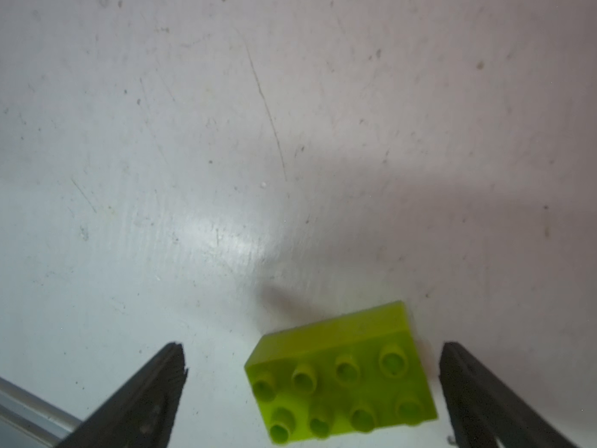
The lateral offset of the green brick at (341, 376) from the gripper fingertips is 0.013 meters right.
